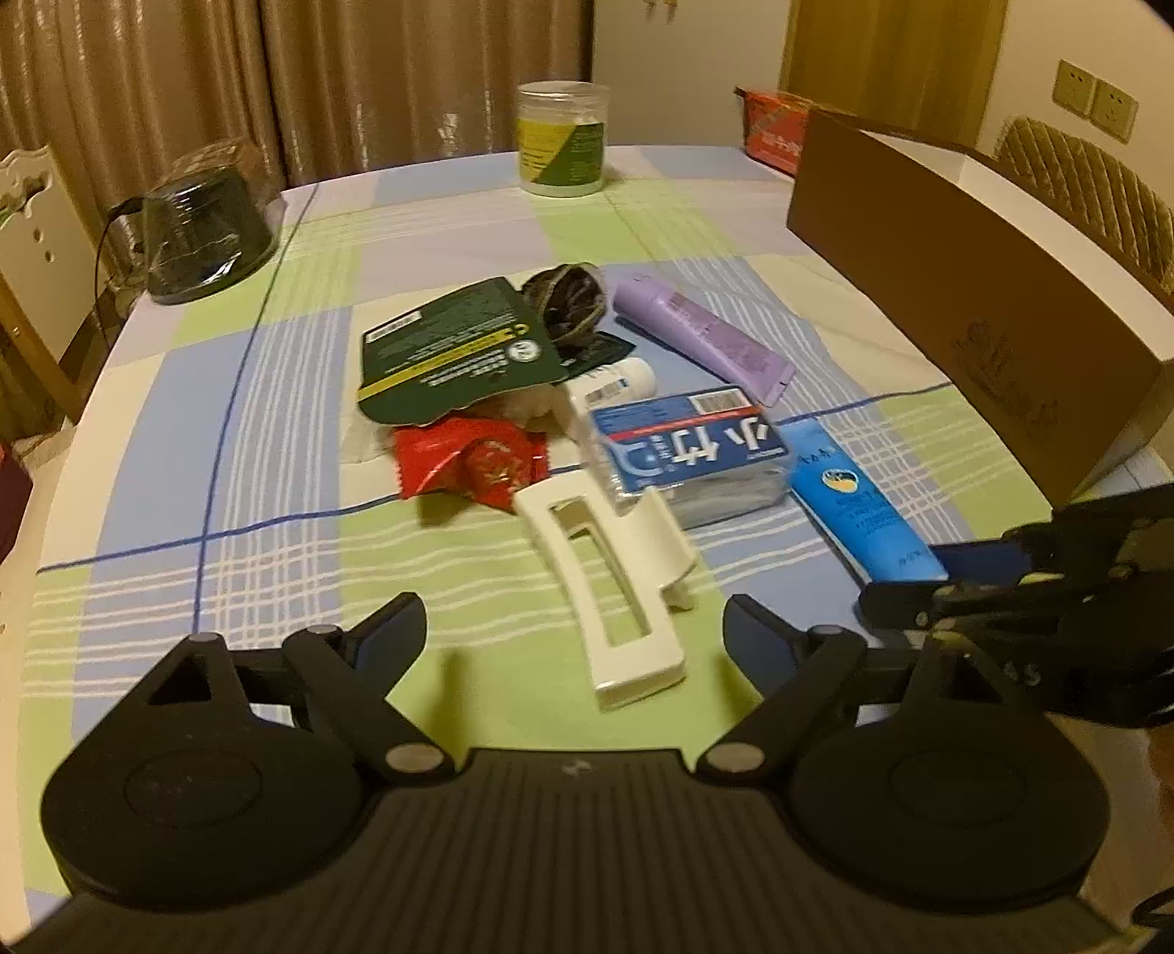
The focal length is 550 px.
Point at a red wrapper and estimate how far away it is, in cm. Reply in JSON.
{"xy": [478, 459], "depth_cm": 21.8}
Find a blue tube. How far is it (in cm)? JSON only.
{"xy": [882, 548], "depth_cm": 19.6}
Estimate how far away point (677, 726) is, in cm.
17.1
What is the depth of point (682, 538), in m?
0.181
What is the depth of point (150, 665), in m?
0.168
